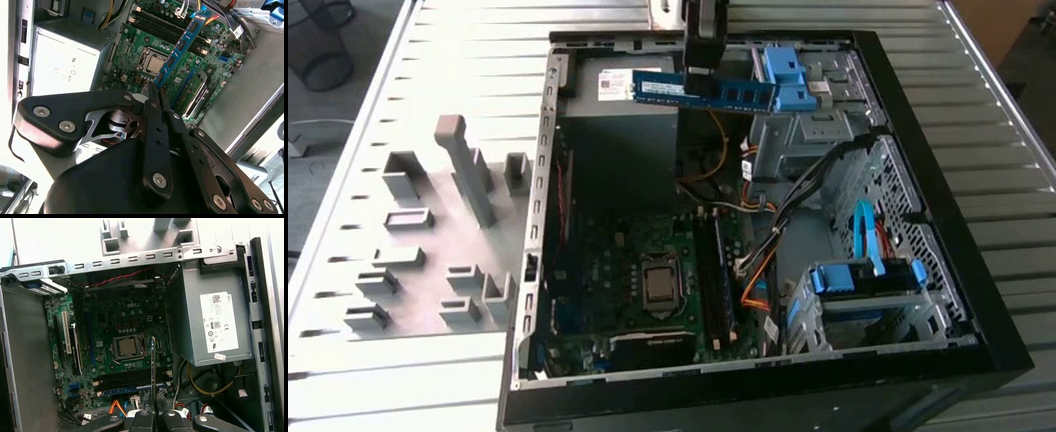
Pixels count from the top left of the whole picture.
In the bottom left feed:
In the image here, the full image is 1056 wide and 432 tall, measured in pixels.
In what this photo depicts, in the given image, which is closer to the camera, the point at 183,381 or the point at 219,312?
the point at 219,312

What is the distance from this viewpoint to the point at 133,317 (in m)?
0.38

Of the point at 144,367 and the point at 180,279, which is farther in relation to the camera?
the point at 144,367

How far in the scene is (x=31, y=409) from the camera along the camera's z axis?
28.8 centimetres

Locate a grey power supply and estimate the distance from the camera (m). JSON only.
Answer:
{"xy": [212, 326], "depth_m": 0.243}

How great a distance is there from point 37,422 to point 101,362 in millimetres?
148

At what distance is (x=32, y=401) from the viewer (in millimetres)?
295

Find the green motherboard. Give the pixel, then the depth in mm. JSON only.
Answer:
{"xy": [111, 321], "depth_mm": 380}

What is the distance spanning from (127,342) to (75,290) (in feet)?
0.46

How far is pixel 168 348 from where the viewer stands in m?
0.38

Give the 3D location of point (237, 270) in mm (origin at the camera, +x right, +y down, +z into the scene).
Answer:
(127, -72, 243)

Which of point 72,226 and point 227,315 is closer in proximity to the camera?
point 227,315

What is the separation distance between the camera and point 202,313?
0.24 m

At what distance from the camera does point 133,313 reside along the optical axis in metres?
0.38

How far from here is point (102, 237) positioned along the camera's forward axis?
39.1 cm

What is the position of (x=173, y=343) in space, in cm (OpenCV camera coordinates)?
(6.6, 3.8, 38.1)

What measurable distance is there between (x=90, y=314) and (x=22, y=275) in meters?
0.17

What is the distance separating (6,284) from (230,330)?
1.066ft

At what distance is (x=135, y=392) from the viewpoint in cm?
36.8
